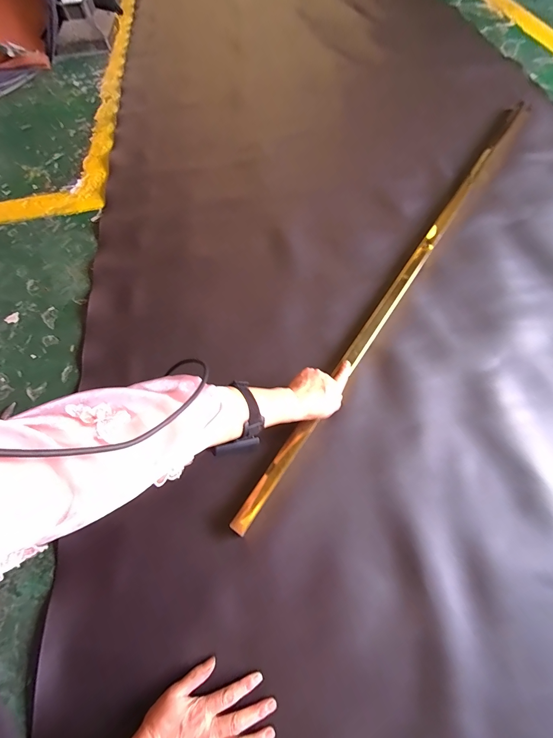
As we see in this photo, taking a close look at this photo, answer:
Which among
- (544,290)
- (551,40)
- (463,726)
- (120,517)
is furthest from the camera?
(551,40)

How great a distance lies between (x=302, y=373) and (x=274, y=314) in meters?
0.198

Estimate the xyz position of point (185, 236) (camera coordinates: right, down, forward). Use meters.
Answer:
(-0.230, -0.335, 0.799)

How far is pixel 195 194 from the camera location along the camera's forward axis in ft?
2.890

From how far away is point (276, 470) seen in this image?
52.4cm

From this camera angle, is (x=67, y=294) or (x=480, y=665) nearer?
(x=480, y=665)

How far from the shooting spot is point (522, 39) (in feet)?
4.056

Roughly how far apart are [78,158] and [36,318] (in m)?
0.632

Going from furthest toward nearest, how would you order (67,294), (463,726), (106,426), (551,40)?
(551,40), (67,294), (463,726), (106,426)

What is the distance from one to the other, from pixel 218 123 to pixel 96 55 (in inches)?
35.24

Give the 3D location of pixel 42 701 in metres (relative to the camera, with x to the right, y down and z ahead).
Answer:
(-0.314, 0.446, 0.423)

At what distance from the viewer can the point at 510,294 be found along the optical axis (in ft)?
2.244

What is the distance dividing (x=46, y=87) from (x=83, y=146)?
53.0cm

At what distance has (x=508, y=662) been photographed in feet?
1.368

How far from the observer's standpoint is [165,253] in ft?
2.564

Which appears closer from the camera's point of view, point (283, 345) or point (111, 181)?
point (283, 345)

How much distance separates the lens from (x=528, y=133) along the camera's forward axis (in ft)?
3.091

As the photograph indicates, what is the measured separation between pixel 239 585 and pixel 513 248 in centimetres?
91.6

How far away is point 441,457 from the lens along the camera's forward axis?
0.533 metres

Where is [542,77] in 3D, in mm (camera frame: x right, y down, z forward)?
(926, -1014, 1099)

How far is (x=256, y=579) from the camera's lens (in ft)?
1.594

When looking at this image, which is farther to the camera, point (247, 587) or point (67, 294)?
point (67, 294)

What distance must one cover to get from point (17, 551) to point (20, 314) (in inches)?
27.28
